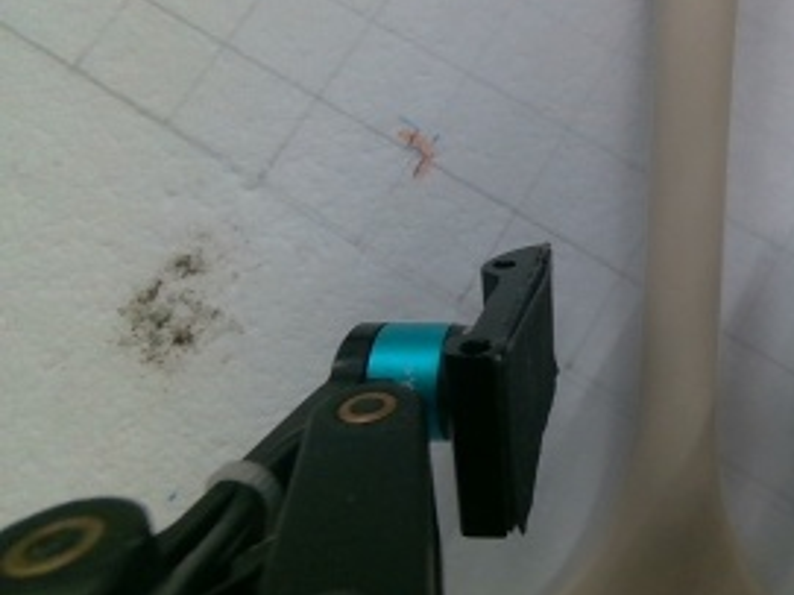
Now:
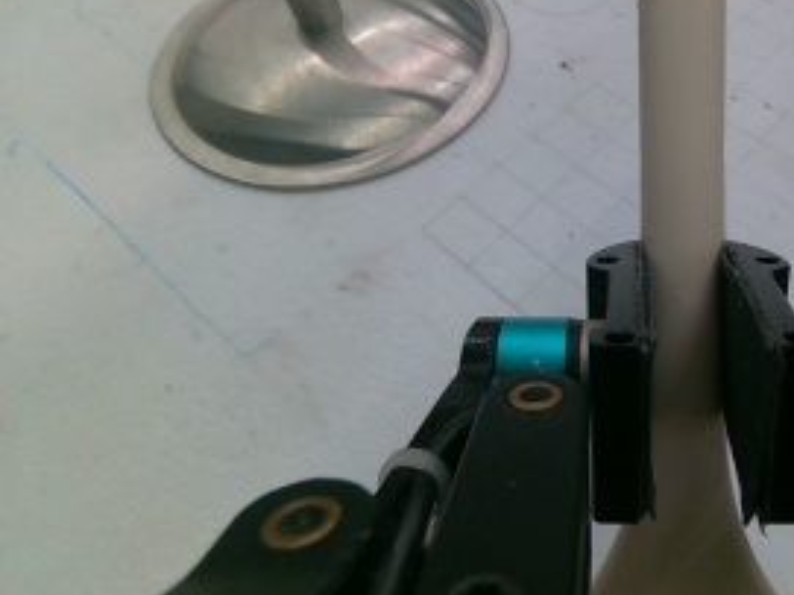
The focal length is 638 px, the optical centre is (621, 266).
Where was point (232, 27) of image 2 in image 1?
out of view
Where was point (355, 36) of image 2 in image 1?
out of view
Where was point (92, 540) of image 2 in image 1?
out of view
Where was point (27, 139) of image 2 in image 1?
out of view
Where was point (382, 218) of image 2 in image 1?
out of view
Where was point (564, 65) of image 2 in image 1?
out of view
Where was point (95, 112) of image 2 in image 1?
out of view
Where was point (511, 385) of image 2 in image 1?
on the gripper
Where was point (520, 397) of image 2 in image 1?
on the gripper
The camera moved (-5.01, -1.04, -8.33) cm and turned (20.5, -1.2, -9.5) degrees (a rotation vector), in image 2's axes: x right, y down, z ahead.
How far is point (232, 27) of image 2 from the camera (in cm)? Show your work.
Match in image 1: out of view, so can't triangulate
Depth by eye ≈ 27.2 cm
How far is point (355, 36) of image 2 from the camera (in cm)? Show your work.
Match in image 1: out of view, so can't triangulate
Depth by eye ≈ 26.7 cm
